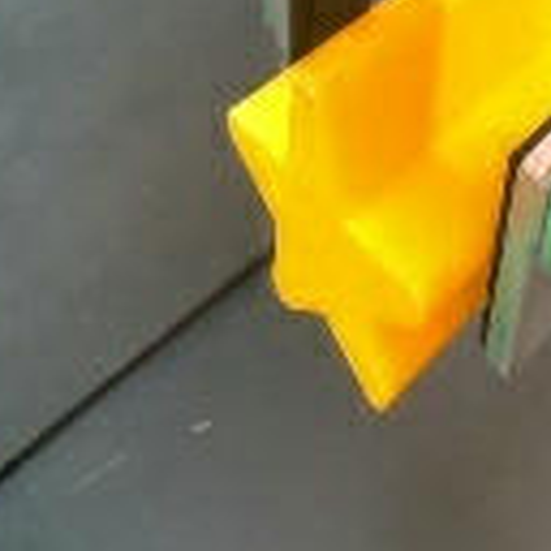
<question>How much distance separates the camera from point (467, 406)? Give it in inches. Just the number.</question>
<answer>12.2</answer>
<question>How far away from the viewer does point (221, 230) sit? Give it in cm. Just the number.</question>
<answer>35.6</answer>
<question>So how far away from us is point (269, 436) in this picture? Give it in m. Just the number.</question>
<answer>0.316</answer>
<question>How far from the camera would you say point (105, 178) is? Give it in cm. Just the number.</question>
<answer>33.6</answer>
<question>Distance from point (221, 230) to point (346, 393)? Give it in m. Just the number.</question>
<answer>0.092</answer>
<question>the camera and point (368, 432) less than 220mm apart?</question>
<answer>Nope.</answer>
